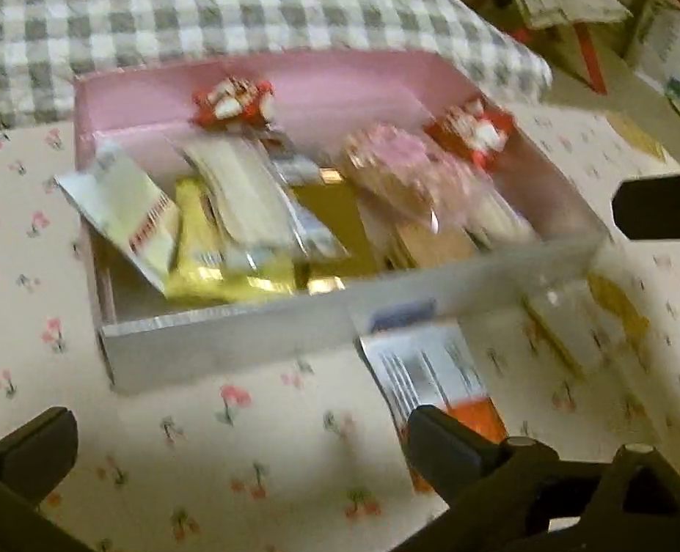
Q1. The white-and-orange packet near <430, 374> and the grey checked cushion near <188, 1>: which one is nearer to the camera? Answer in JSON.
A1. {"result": "white-and-orange packet"}

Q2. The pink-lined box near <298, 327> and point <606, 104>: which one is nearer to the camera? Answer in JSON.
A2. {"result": "pink-lined box near <298, 327>"}

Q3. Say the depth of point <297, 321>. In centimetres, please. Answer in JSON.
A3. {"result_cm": 21.3}

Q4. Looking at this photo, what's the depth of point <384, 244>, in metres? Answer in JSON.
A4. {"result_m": 0.298}

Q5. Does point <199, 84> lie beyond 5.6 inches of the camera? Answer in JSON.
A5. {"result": true}

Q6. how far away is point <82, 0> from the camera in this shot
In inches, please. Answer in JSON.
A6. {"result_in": 12.6}

